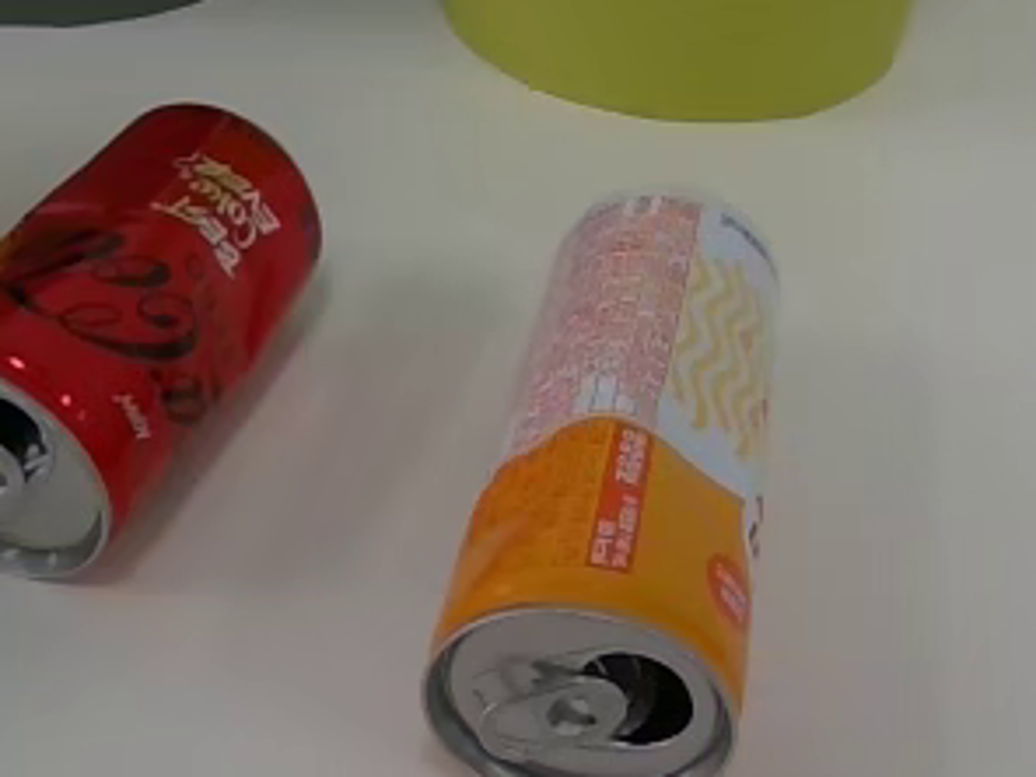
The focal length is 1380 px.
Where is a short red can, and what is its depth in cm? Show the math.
Location: (43, 404)
Edge pixels: (4, 238), (197, 431)
Size in the image = √((197 - 4)² + (431 - 238)²) = 273 px
Physical size ≈ 5.2 cm
Depth = focal length × physical size / size in the image = 1380 × 5.2 / 273 = 26.3 cm
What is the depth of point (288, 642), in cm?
26.6
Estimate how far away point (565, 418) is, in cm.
24.5
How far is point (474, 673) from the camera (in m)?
0.229
